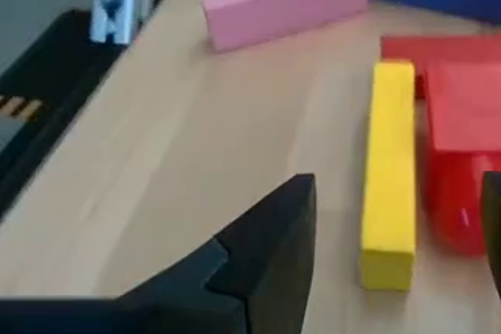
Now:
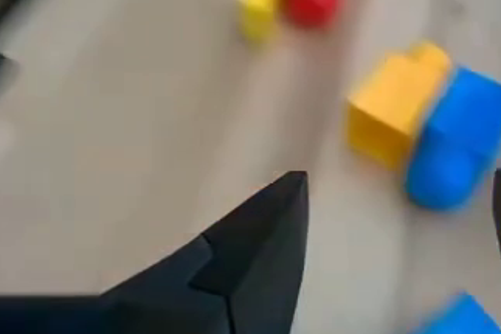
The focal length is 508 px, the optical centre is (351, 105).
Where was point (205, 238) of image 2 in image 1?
on the gripper
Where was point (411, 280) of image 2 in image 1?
out of view
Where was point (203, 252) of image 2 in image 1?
on the gripper
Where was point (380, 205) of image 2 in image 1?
out of view
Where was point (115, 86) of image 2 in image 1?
out of view
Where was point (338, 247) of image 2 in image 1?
out of view
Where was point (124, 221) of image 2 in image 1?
out of view
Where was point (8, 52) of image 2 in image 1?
out of view
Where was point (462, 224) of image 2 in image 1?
out of view
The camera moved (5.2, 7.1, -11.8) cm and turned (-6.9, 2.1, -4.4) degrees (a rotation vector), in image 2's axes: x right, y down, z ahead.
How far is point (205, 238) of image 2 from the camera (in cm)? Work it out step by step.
Match in image 1: it moves with the camera, so can't triangulate
Depth by eye ≈ 7.5 cm
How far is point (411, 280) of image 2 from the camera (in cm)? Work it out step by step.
Match in image 1: out of view, so can't triangulate
Depth by eye ≈ 20.0 cm
